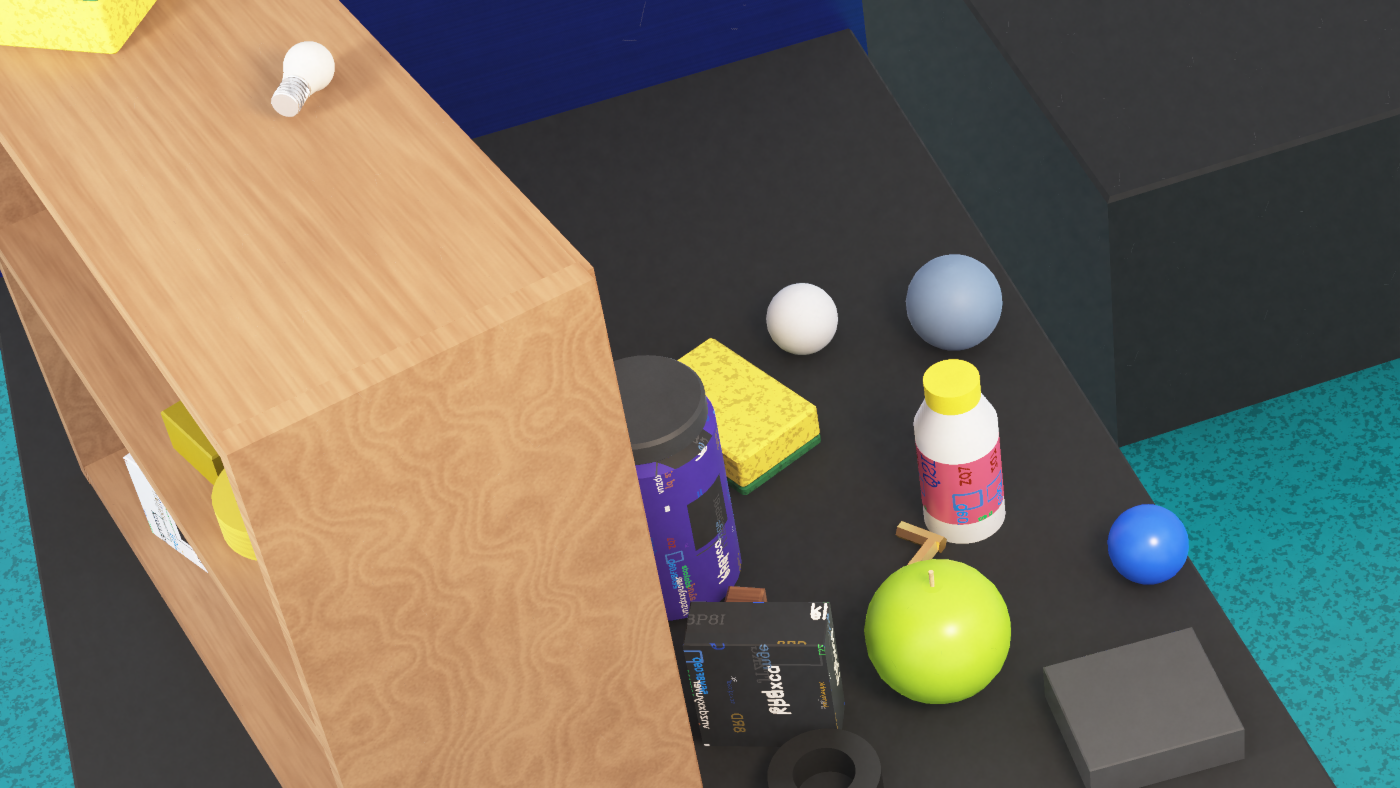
(1) What's the difference between how far the ball near (802,319) is and how far the bulb near (302,76) is from the camera? In m, please.
Solution: Relative to the bulb near (302,76), the ball near (802,319) is further back by 0.38 meters.
(2) Of the sponge near (753,416) and the spot at (1114,13), which is a longer way from the camera?
Solution: Of the two, the sponge near (753,416) and the spot at (1114,13), the farther is the spot at (1114,13).
(3) Distance from camera: which is greater, the spot at (694,170) or the spot at (906,669)?
Solution: When the spot at (694,170) and the spot at (906,669) are compared by camera distance, the farther is the spot at (694,170).
(4) The spot at (553,41) — depth? In m, please.
Solution: The camera depth at the spot at (553,41) is 1.80 meters.
(5) What is the distance between the camera and the spot at (821,752)? In m, please.
Solution: The spot at (821,752) lies at roughly 1.38 meters from the camera.
(6) The spot at (455,758) is how far from the camera? In m, please.
Solution: The range from the camera to the spot at (455,758) is 1.23 meters.
